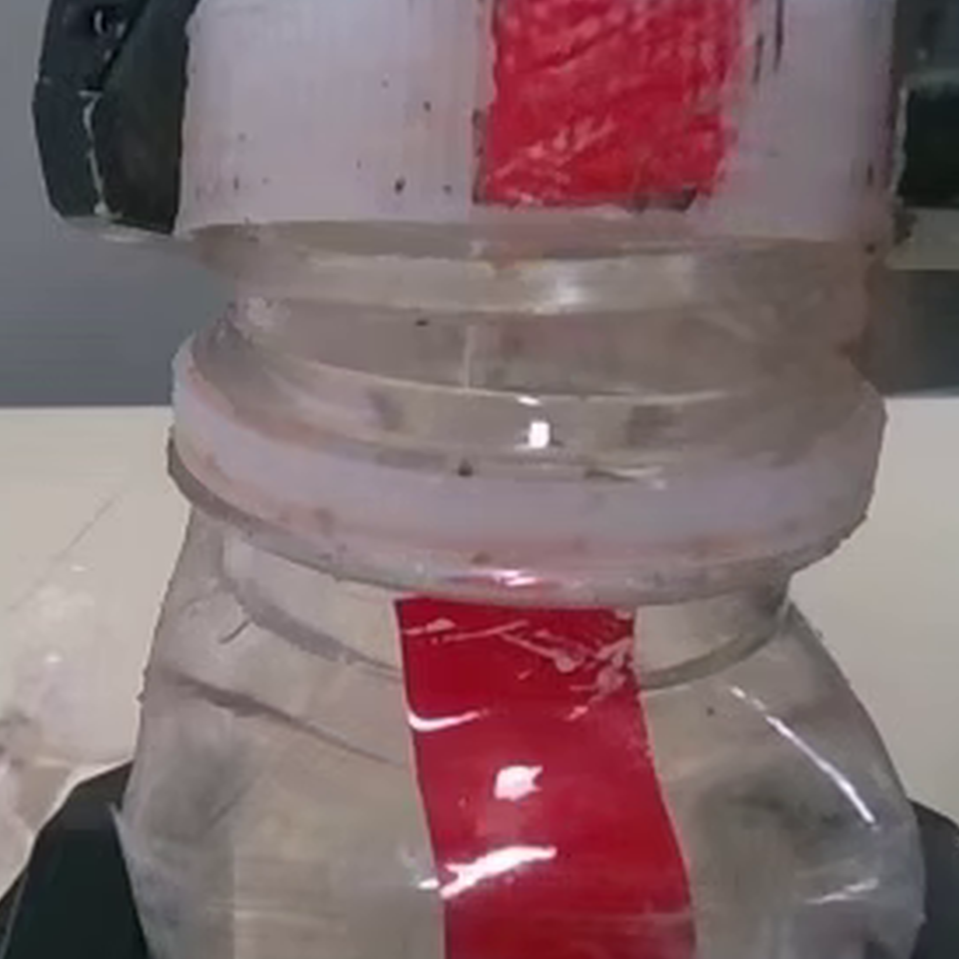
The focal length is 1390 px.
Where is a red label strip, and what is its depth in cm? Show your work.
Pixel: (621, 5)
Edges: (495, 47), (736, 60)
Size in the image = √((736 - 495)² + (60 - 47)²) = 241 px
Actual size ≈ 1.0 cm
Distance from the camera = focal length · actual size / size in the image = 1390 · 1.0 / 241 = 5.8 cm
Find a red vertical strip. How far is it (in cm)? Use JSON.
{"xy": [537, 775], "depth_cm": 6.1}
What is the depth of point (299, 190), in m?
0.060
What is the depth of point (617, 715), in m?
0.062
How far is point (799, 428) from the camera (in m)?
0.062
